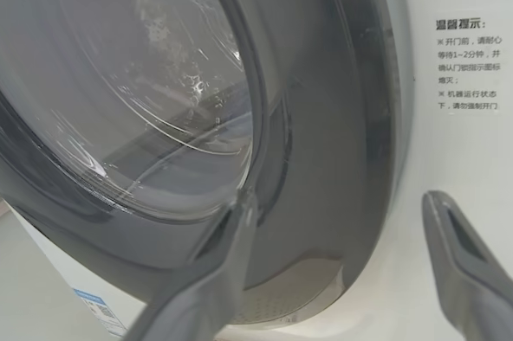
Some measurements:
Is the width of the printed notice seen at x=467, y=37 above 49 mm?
No
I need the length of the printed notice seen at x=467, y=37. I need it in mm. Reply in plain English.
The longest side of the printed notice seen at x=467, y=37 is approximately 47 mm.
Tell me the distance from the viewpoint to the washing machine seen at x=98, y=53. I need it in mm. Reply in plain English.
Measured from the camera, the washing machine seen at x=98, y=53 is 358 mm away.
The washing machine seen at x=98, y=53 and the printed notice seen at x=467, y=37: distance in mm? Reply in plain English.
Taking depth into account, the washing machine seen at x=98, y=53 and the printed notice seen at x=467, y=37 are 307 mm apart.
